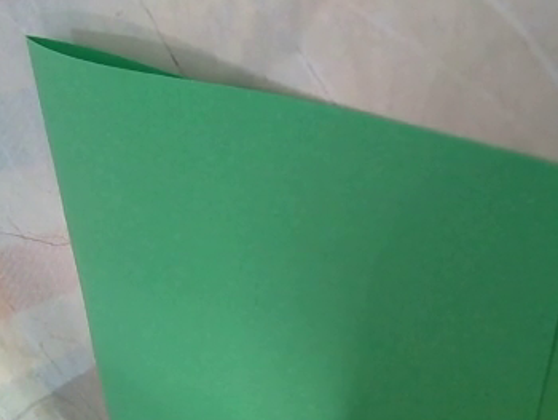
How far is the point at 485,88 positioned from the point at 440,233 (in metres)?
0.015

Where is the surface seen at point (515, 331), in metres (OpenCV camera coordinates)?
(0.023, 0.012, 0.059)

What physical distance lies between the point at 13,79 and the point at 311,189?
0.081 metres

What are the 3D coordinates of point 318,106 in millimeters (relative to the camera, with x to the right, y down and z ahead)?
(4, -11, 68)

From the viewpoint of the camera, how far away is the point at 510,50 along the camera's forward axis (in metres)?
0.051

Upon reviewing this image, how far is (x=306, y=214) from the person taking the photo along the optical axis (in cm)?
7.5

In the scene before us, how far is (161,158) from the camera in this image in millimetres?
92

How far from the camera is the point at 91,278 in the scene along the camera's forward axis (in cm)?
12.5

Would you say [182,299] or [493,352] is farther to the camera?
[182,299]

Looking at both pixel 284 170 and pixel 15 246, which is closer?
pixel 284 170

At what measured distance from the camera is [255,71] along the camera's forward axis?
7.5 centimetres

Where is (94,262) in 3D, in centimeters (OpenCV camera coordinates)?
(-3.4, 1.0, 12.1)

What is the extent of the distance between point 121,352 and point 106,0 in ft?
0.220

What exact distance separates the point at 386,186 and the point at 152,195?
4.5cm

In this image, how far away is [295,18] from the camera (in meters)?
0.068

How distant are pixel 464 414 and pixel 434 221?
2.3cm

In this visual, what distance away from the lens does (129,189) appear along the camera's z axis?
0.335 feet

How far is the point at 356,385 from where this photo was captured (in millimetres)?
79

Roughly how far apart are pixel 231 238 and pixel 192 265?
0.013 meters

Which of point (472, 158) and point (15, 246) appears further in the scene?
point (15, 246)

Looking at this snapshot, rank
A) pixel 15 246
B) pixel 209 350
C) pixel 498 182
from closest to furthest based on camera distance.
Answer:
pixel 498 182 < pixel 209 350 < pixel 15 246

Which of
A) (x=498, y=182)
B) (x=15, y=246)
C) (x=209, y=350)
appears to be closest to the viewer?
(x=498, y=182)

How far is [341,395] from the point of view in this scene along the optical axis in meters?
0.082
